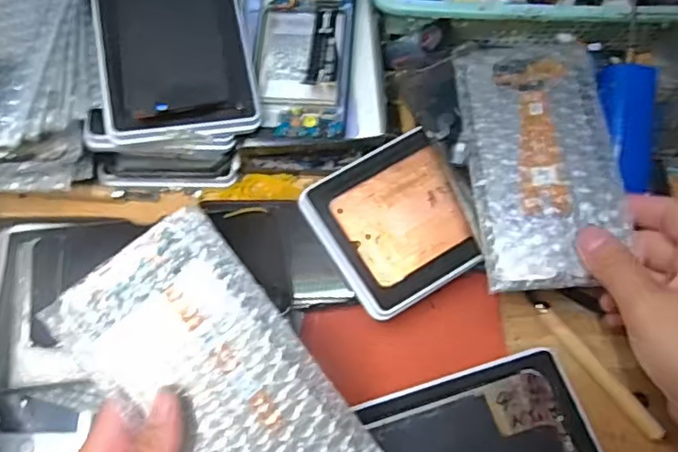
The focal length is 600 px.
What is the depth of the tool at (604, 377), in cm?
40.0
